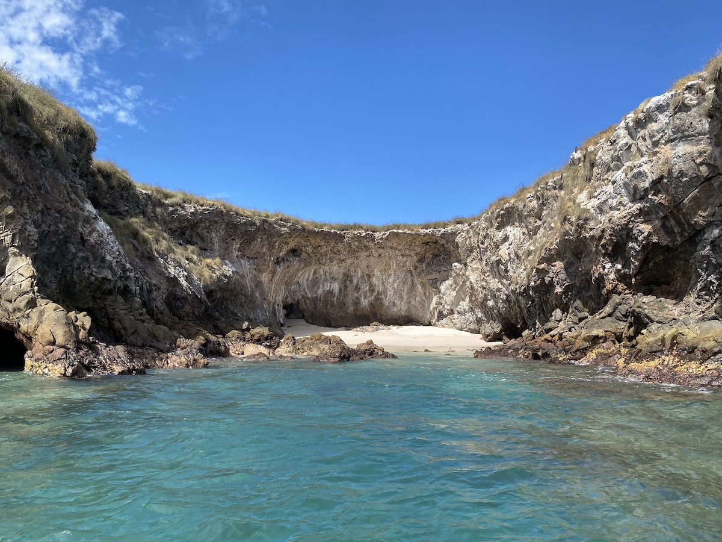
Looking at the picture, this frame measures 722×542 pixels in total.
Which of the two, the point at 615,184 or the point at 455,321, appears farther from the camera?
the point at 455,321

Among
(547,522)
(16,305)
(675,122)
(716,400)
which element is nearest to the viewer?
(547,522)

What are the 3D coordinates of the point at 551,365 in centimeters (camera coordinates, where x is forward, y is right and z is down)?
(1484, 599, 296)

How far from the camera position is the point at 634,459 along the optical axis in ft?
17.8

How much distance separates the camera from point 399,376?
13.0 m

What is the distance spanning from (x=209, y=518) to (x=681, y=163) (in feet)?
49.4

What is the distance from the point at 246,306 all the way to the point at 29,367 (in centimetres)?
1620

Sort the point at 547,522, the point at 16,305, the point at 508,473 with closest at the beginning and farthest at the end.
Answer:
the point at 547,522 → the point at 508,473 → the point at 16,305

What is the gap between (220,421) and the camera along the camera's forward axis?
7.29 m

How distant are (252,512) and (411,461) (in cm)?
207

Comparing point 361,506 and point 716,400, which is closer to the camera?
point 361,506

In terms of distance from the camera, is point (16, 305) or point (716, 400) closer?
point (716, 400)

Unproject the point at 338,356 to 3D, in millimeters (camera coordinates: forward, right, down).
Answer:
(17016, -814, 3095)

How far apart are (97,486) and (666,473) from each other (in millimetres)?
5789

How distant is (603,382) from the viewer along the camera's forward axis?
1088cm

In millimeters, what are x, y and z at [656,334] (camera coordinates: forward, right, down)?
(13102, 8203, 1764)

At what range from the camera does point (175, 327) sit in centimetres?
1802

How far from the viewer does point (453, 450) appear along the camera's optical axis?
5.96 metres

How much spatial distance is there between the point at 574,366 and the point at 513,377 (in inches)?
118

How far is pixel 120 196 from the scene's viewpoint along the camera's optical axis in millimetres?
21859

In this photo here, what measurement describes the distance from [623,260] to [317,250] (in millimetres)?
19023

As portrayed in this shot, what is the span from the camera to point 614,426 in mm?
6902

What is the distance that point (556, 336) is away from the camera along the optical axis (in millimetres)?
18094
